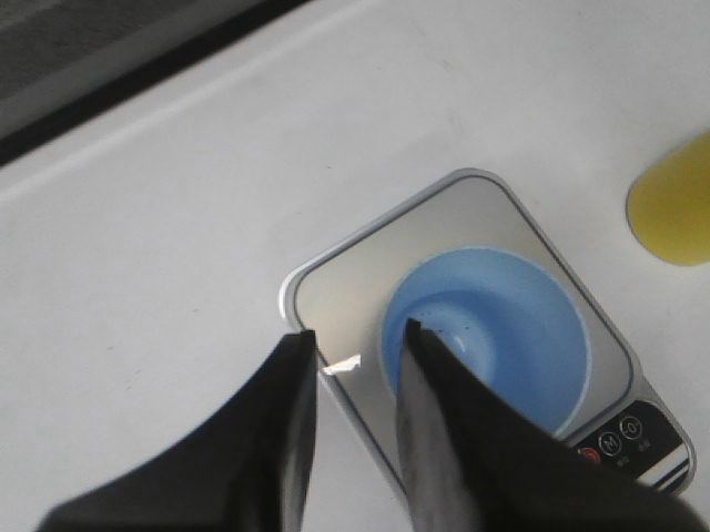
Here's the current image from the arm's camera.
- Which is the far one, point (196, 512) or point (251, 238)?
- point (251, 238)
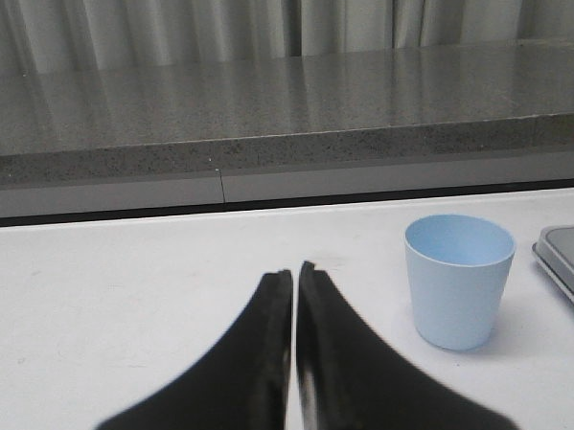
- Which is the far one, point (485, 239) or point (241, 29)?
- point (241, 29)
